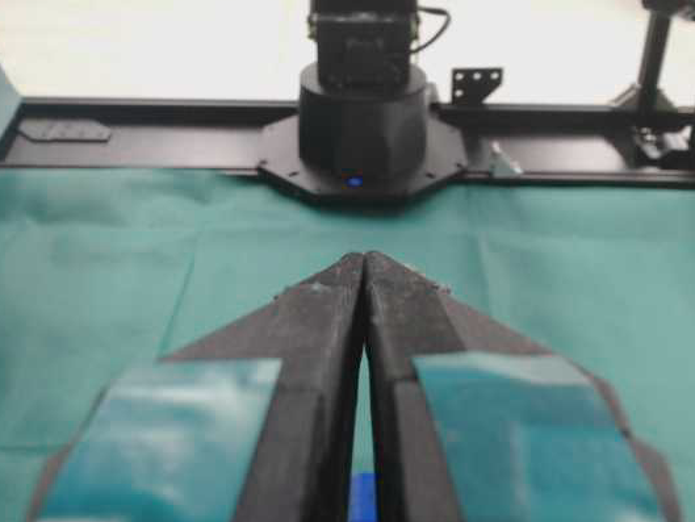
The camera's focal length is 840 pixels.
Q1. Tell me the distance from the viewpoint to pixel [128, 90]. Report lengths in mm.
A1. 2772 mm

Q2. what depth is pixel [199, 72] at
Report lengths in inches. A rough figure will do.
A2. 114 in

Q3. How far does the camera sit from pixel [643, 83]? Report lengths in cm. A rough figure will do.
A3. 91 cm

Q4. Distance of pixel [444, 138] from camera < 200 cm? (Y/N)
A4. Y

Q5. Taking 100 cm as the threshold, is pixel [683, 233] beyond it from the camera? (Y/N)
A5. N

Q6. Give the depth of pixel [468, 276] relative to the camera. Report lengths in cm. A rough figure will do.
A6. 66 cm

